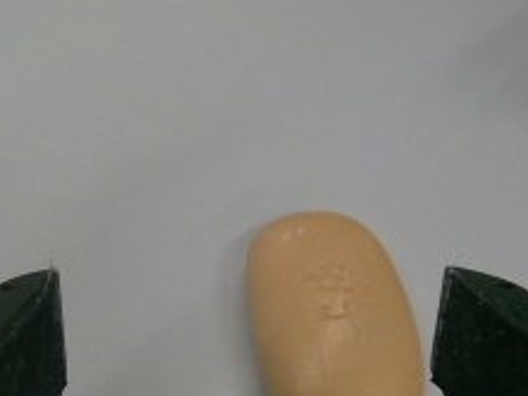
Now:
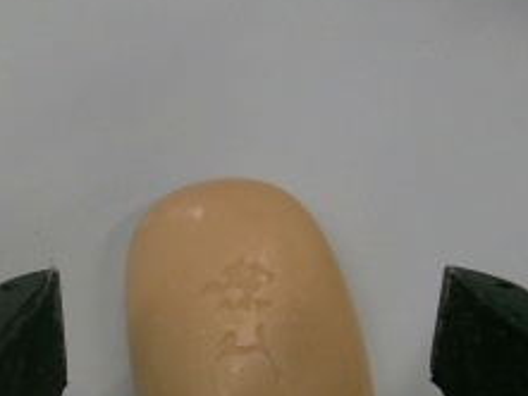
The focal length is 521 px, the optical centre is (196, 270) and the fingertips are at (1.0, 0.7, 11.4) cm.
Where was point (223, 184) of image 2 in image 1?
[315, 214]
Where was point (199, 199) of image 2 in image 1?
[298, 222]
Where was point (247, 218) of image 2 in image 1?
[334, 235]
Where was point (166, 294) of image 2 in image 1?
[278, 281]
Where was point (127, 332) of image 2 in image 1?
[247, 307]
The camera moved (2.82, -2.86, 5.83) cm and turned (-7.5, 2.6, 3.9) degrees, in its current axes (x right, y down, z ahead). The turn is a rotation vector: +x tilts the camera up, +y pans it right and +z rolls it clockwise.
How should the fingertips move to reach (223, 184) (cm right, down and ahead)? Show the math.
Same point in image 1: (315, 214)
Lens distortion: small
With the camera's turn undone = (315, 214) rotated by (7.5, -2.6, -3.9) degrees = (286, 137)
Shift in x = 286 − 223 = 63 px
Pixels from centre = 286 − 196 = 90 px
Depth = (focal length × move right − pixels from centre × move ahead) ÷ shift = (521 × 2.82 − 90 × 5.83) ÷ 63 = (1469.22 − 524.7) ÷ 63 = 944.52 ÷ 63 = 15.0 cm
Right of the camera = (x − centre x) × depth ÷ focal length = (223 − 196) × 15.0 ÷ 521 = 0.8 cm
Down from the camera = (y − centre y) × depth ÷ focal length = (184 − 270) × 15.0 ÷ 521 = -2.5 cm
Offset = (right, down, depth) − fingertips = (0.8, -2.5, 15.0) − (1.0, 0.7, 11.4) = (-0.2, -3.2, 3.6) cm
Is that point where the fingertips would close? no
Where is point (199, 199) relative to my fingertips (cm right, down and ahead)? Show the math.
Same point in image 1: (298, 222)
Lens distortion: small
With the camera's turn undone = (298, 222) rotated by (7.5, -2.6, -3.9) degrees = (270, 146)
Shift in x = 270 − 199 = 71 px
Pixels from centre = 270 − 196 = 74 px
Depth = (focal length × move right − pixels from centre × move ahead) ÷ shift = (521 × 2.82 − 74 × 5.83) ÷ 71 = (1469.22 − 431.42) ÷ 71 = 1037.8 ÷ 71 = 14.6 cm
Right of the camera = (x − centre x) × depth ÷ focal length = (199 − 196) × 14.6 ÷ 521 = 0.1 cm
Down from the camera = (y − centre y) × depth ÷ focal length = (199 − 270) × 14.6 ÷ 521 = -2.0 cm
Offset = (right, down, depth) − fingertips = (0.1, -2.0, 14.6) − (1.0, 0.7, 11.4) = (-0.9, -2.7, 3.2) cm
Is that point where the fingertips would close? no
